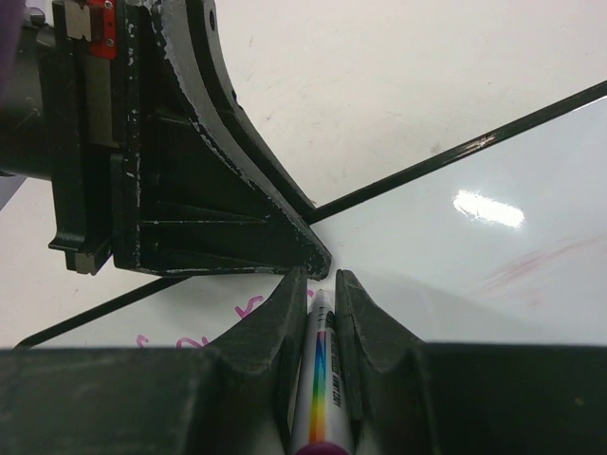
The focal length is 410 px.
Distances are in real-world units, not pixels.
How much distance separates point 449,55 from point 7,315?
55.8cm

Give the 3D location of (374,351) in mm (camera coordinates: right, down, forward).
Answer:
(13, 22, 74)

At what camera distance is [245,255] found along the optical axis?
0.583ft

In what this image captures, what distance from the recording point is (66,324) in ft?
0.69

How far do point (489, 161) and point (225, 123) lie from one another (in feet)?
0.37

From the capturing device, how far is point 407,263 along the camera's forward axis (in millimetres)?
183

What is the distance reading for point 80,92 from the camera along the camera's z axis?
12.8 centimetres

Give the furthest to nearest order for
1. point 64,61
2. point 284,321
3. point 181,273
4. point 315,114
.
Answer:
point 315,114 → point 181,273 → point 64,61 → point 284,321

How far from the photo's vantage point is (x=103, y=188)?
149 millimetres

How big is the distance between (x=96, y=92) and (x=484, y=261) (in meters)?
0.16

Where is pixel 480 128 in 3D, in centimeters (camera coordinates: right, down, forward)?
(16.5, -9.2, 37.2)

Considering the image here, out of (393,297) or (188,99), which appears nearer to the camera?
(188,99)

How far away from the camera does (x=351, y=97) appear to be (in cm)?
43.5

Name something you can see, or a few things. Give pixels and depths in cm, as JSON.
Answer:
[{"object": "white marker", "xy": [322, 384], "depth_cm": 8.4}]

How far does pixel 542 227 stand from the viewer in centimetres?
17.3

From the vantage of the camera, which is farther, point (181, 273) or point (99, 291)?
point (99, 291)

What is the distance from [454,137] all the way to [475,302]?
0.24 metres

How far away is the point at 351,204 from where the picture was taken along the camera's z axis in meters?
0.18
